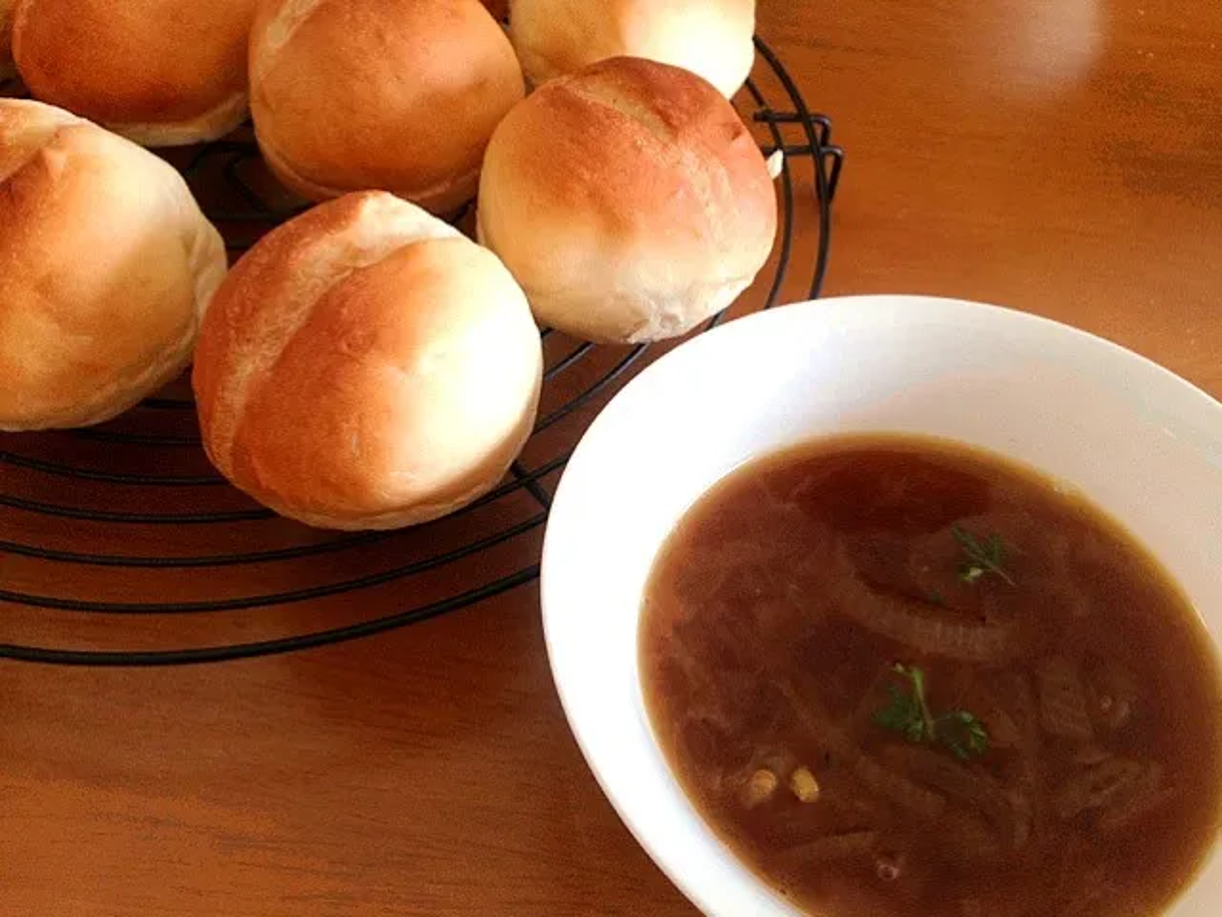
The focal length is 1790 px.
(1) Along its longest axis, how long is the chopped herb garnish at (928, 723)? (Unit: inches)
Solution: 0.9
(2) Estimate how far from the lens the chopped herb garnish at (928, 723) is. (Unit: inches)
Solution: 13.4
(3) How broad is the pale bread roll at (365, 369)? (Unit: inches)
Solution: 2.8
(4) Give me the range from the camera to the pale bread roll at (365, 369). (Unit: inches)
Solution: 14.2
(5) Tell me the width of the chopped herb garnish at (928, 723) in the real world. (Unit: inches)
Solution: 0.5
